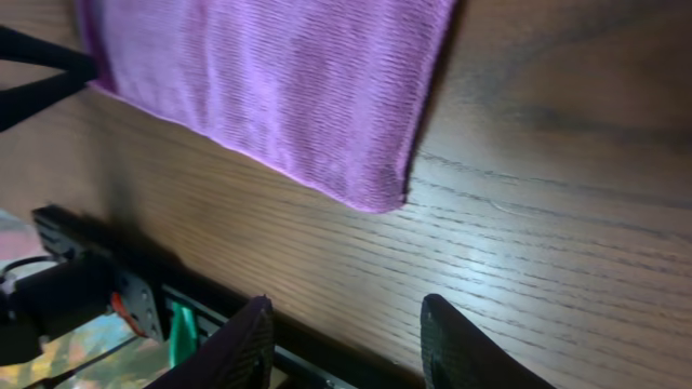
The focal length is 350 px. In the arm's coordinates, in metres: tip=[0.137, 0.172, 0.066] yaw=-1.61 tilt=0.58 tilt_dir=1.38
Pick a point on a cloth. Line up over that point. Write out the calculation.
Cloth: pixel (292, 77)
Spot straight below the gripper: (440, 219)
Error right in the image ≈ -0.078 m
Error up in the image ≈ 0.061 m
Image right, in the arm's axes = (cos(yaw), sin(yaw)) = (cos(-1.61), sin(-1.61)) = (-0.039, -0.999)
Image up, in the arm's axes = (-sin(yaw), cos(yaw)) = (0.999, -0.039)
Move = error right × image right + error up × image up = -0.078 × (-0.039, -0.999) + 0.061 × (0.999, -0.039) = (0.064, 0.076) m
Target = tip + move = (0.137, 0.172) + (0.064, 0.076) = (0.201, 0.248) m
Length of the move = √(0.064² + 0.076²) = 0.099 m
Lined up before moving (within 0.02 m)? 0.099 ≥ 0.02, so no
